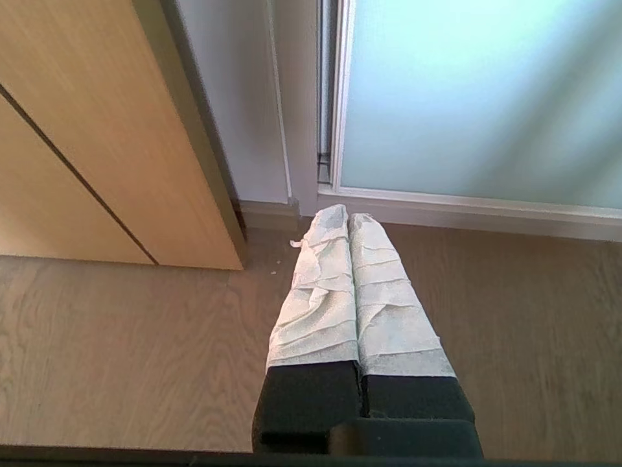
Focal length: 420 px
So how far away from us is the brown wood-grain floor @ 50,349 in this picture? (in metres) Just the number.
0.664
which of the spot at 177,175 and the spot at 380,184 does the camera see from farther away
spot at 380,184
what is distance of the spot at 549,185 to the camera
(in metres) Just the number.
0.654
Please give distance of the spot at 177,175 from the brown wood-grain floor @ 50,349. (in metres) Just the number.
0.429
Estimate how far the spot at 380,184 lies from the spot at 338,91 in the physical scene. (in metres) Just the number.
0.217
